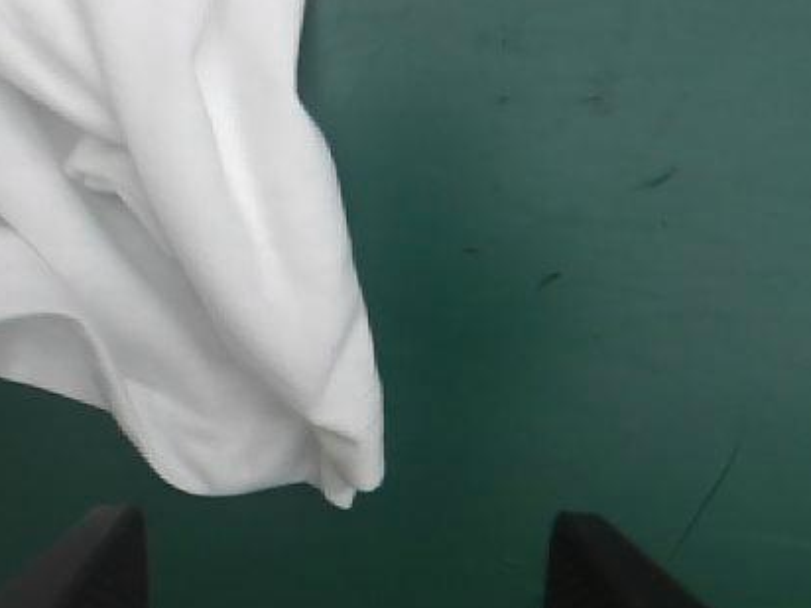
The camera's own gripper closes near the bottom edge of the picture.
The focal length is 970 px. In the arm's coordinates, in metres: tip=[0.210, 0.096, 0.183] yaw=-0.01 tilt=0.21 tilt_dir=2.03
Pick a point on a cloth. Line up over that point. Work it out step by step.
Cloth: pixel (14, 142)
Spot straight below the gripper: (378, 409)
Gap right in the image ≈ -0.081 m
Gap up in the image ≈ 0.054 m
Image right, in the arm's axes = (cos(yaw), sin(yaw)) = (cos(-0.01), sin(-0.01)) = (1.000, -0.010)
Image up, in the arm's axes = (-sin(yaw), cos(yaw)) = (0.010, 1.000)
Move = gap right * image right + gap up * image up = -0.081 * (1.000, -0.010) + 0.054 * (0.010, 1.000) = (-0.080, 0.055) m
Goal = tip + move = (0.210, 0.096) + (-0.080, 0.055) = (0.130, 0.151) m
Length of the move = sqrt((-0.080)^2 + 0.055^2) = 0.097 m
Lined up before the move (within 0.02 m)? 0.097 >= 0.02, so no
